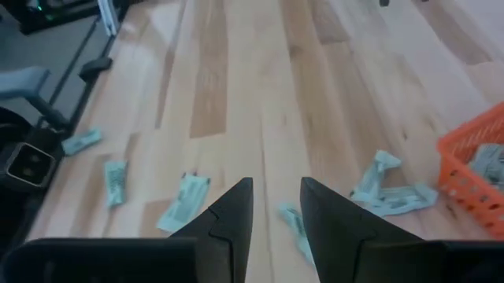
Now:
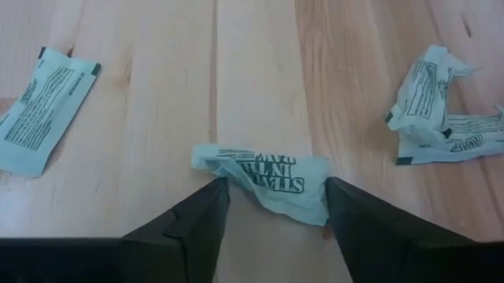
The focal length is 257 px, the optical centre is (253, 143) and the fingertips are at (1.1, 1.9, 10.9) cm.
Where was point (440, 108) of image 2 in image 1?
[375, 187]
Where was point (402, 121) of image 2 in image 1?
[357, 195]
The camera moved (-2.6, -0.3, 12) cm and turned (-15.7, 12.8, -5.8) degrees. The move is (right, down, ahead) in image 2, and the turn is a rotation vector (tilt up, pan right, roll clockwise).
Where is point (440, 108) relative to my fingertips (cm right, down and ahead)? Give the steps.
Match in image 1: (375, 187)
Lens distortion: small
Without the rotation = (375, 187) rotated by (15.7, -12.8, 5.8) degrees = (308, 124)
Shift in x = 308 - 440 = -132 px
Pixels from centre = 308 - 253 = 55 px
Depth = (focal length * move right - pixels from centre * move ahead) / shift = (257 * (-2.6) - 55 * 12) / (-132) = (-668.2 - 660) / (-132) = -1328.2 / (-132) = 10.1 cm
Right of the camera ~ 7.5 cm
Down from the camera ~ -1.4 cm
From the fingertips = (right, down, depth) - fingertips = (7.5, -1.4, 10.1) - (1.1, 1.9, 10.9) = (6.4, -3.3, -0.8) cm
If I closed now, would that point be between the fingertips? no
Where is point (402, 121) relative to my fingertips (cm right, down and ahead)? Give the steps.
Match in image 1: (357, 195)
Lens distortion: small
Without the rotation = (357, 195) rotated by (15.7, -12.8, 5.8) degrees = (291, 129)
Shift in x = 291 - 402 = -111 px
Pixels from centre = 291 - 253 = 38 px
Depth = (focal length * move right - pixels from centre * move ahead) / shift = (257 * (-2.6) - 38 * 12) / (-111) = (-668.2 - 456) / (-111) = -1124.2 / (-111) = 10.1 cm
Right of the camera = (x - centre x) * depth / focal length = (402 - 253) * 10.1 / 257 = 5.9 cm
Down from the camera = (y - centre y) * depth / focal length = (121 - 143) * 10.1 / 257 = -0.9 cm
From the fingertips = (right, down, depth) - fingertips = (5.9, -0.9, 10.1) - (1.1, 1.9, 10.9) = (4.8, -2.8, -0.8) cm
If I closed now, would that point be between the fingertips? no
